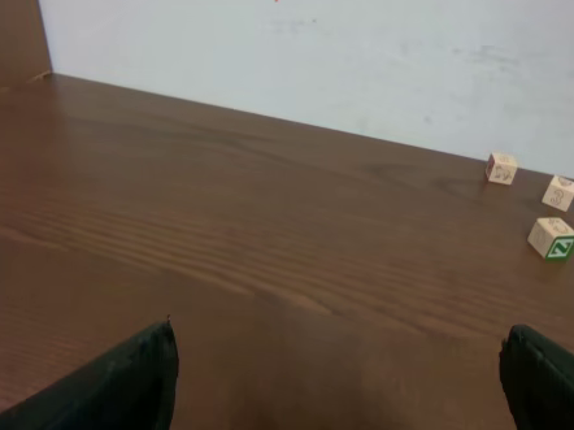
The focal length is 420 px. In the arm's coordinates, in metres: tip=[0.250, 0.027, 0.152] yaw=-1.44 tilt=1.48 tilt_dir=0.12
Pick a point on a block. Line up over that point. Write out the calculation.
Block: at (552, 237)
Where the gripper would land: below the picture
Gap right in the picture ~ 0.231 m
Gap up in the picture ~ 0.272 m
Picture right, in the arm's axes = (cos(yaw), sin(yaw)) = (cos(-1.44), sin(-1.44)) = (0.130, -0.991)
Picture up, in the arm's axes = (-sin(yaw), cos(yaw)) = (0.991, 0.130)
Move = gap right * picture right + gap up * picture up = 0.231 * (0.130, -0.991) + 0.272 * (0.991, 0.130) = (0.300, -0.194) m
New position = tip + move = (0.250, 0.027) + (0.300, -0.194) = (0.550, -0.167) m
Length of the move = sqrt(0.300**2 + (-0.194)**2) = 0.357 m
Lined up before the move (within 0.02 m)? 0.357 >= 0.02, so no
